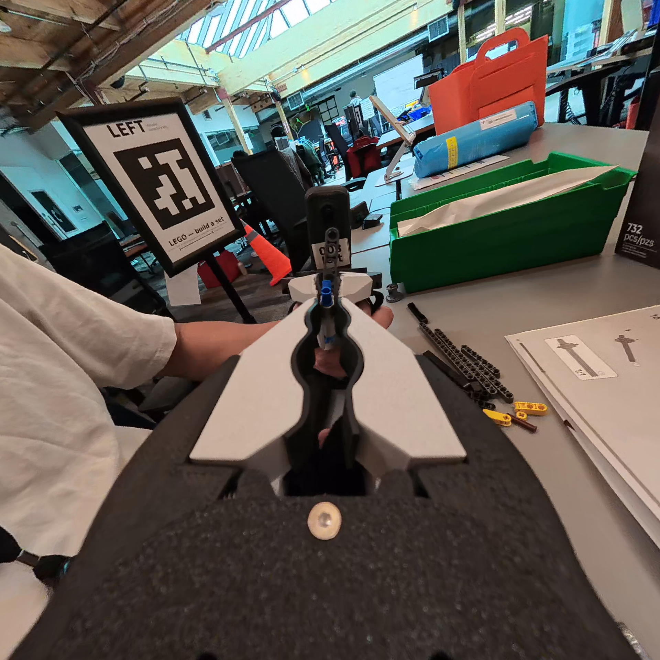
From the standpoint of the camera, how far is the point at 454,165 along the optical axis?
992 mm

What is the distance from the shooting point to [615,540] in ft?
0.56

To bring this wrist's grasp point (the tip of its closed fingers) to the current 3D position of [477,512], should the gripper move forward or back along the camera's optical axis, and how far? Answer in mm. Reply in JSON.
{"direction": "back", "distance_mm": 98}

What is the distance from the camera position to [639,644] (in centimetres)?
13.7

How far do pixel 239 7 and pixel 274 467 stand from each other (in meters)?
7.37

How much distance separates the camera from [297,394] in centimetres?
8.0

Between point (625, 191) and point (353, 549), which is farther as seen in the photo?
point (625, 191)

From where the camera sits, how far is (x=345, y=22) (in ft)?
16.04

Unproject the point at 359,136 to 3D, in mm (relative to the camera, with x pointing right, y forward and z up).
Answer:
(348, 3315, 2319)

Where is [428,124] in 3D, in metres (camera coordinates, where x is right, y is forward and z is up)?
(0.789, 2.225, 1.648)

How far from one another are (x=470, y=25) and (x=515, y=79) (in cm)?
616.2

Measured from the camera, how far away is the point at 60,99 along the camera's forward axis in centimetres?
450.0

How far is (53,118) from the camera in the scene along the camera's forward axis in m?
4.70

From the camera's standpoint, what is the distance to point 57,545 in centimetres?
23.3

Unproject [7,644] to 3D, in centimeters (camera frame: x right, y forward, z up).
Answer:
(-21.8, 18.7, -21.2)

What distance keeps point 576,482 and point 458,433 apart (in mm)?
212

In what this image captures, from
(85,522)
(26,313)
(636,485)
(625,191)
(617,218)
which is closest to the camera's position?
(636,485)

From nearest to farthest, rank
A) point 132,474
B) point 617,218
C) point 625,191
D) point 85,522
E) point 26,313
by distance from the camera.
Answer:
point 132,474, point 85,522, point 26,313, point 625,191, point 617,218

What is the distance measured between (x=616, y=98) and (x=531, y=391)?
154.87 inches

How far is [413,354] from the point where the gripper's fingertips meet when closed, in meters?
0.07

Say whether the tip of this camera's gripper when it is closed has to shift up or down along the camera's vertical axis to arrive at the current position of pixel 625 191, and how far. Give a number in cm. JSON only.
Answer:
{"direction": "up", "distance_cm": 14.9}

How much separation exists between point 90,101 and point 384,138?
17.134 ft

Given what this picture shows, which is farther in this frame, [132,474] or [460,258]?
[460,258]

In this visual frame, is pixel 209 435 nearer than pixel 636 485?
Yes

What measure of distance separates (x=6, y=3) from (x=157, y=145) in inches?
208.14

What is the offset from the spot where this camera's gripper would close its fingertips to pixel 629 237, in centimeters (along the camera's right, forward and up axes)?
(37.4, 19.3, 10.1)

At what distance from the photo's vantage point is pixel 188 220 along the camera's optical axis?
0.64 m
